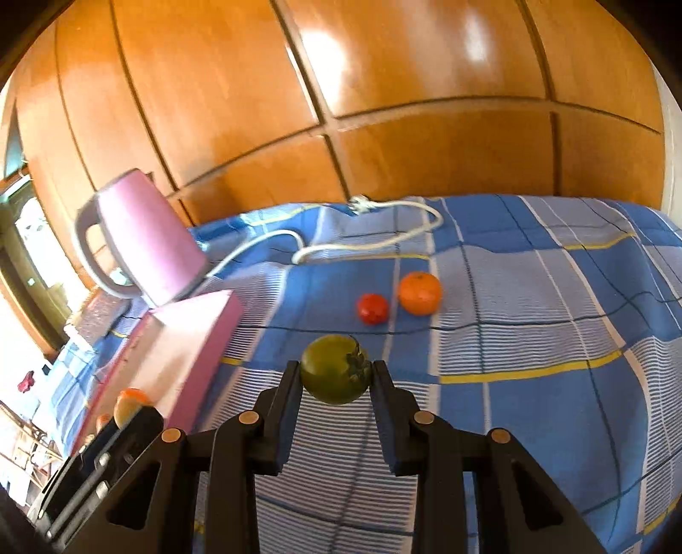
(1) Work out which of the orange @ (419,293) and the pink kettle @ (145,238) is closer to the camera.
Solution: The orange.
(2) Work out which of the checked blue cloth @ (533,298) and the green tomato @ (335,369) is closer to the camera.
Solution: The green tomato.
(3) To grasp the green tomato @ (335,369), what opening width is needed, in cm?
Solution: About 3.1 cm.
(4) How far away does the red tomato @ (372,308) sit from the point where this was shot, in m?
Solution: About 0.224 m.
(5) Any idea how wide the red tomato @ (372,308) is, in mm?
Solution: About 29 mm.
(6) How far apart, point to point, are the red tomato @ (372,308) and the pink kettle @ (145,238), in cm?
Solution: About 35.8 cm.
